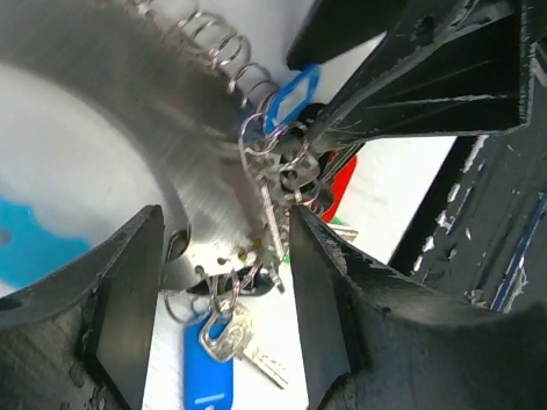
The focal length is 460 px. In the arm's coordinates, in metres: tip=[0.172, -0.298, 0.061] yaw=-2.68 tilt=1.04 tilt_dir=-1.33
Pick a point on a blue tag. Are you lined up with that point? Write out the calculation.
Blue tag: at (207, 378)
Spot straight below the gripper: (185, 214)
Offset right in the picture ≈ 0.010 m
Offset up in the picture ≈ -0.070 m
Picture right, in the arm's axes = (cos(yaw), sin(yaw)) = (cos(-2.68), sin(-2.68)) = (-0.895, -0.445)
Picture up, in the arm's axes = (-sin(yaw), cos(yaw)) = (0.445, -0.895)
Move = offset right × picture right + offset up × picture up = 0.010 × (-0.895, -0.445) + (-0.070) × (0.445, -0.895) = (-0.040, 0.058) m
Target = tip + move = (0.172, -0.298) + (-0.040, 0.058) = (0.132, -0.240) m
Distance to move = √((-0.040)² + 0.058²) = 0.070 m
Lined up (within 0.02 m)? 0.070 ≥ 0.02, so no
